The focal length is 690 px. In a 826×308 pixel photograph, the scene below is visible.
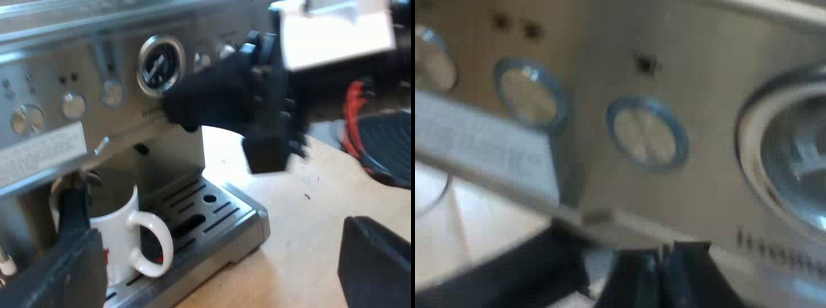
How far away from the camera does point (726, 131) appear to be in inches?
5.43

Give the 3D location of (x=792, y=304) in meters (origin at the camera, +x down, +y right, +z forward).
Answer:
(0.036, 0.041, 0.166)

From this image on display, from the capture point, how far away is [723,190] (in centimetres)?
15.1

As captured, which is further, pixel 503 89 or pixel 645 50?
pixel 503 89

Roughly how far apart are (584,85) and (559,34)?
1.3 centimetres

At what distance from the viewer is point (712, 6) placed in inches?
4.68

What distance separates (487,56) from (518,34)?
0.01 metres

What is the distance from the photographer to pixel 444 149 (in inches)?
7.71

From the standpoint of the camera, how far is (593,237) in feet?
0.62

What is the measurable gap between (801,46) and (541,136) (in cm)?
7.4

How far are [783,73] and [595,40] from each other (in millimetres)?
39

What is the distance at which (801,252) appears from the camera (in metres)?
0.15

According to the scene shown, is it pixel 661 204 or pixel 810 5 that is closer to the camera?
pixel 810 5

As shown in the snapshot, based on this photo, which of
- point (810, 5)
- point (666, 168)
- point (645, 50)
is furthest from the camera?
point (666, 168)

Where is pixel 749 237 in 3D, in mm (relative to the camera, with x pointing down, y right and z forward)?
(19, 29, 157)

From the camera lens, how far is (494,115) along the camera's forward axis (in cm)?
17.3

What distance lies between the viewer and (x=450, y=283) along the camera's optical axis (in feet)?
0.70

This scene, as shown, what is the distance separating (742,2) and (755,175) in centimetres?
4.2

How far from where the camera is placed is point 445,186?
358 mm

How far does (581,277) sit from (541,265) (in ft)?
0.05

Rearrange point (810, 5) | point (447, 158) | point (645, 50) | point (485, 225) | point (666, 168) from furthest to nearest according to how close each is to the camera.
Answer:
point (485, 225), point (447, 158), point (666, 168), point (645, 50), point (810, 5)

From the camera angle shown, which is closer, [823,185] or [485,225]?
[823,185]

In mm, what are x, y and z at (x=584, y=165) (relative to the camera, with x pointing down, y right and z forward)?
(3, -9, 169)
